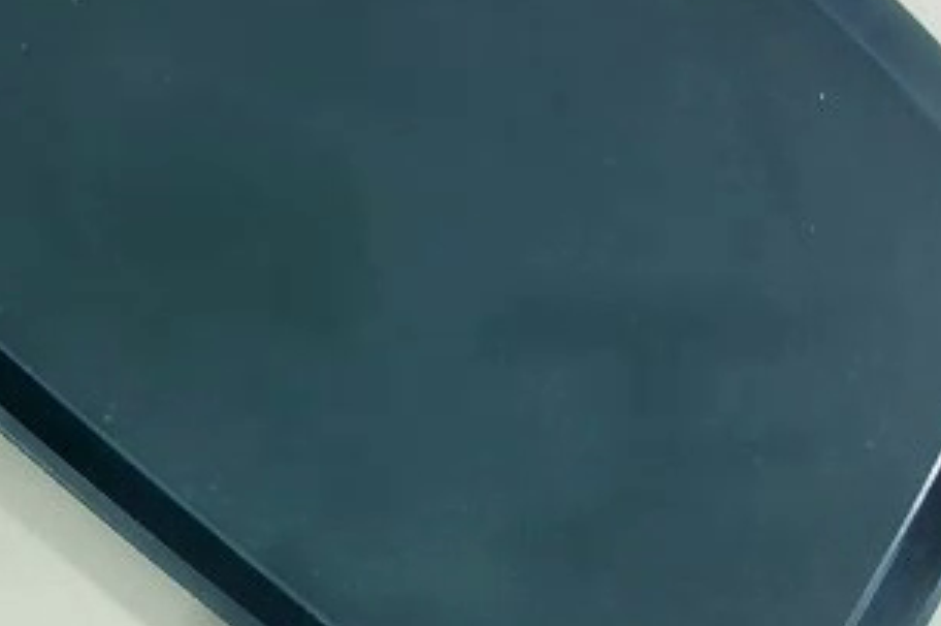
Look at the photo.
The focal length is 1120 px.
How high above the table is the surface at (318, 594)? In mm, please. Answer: Approximately 0 mm
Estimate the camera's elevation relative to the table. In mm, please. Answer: Approximately 261 mm
